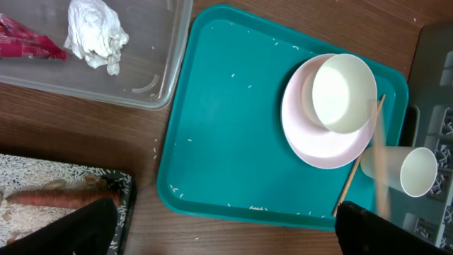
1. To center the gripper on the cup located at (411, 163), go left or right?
right
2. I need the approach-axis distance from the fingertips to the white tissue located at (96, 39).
0.20 metres
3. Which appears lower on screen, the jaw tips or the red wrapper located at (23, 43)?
the jaw tips
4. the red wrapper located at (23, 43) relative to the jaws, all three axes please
left by 0.22 metres, then up by 0.05 metres, then forward by 0.19 metres
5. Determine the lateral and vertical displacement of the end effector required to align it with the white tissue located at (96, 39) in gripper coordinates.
left by 0.15 metres, then up by 0.05 metres
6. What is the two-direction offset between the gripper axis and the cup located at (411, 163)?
right by 0.30 metres, then down by 0.14 metres
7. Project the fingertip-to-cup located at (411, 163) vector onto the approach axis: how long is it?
0.23 metres
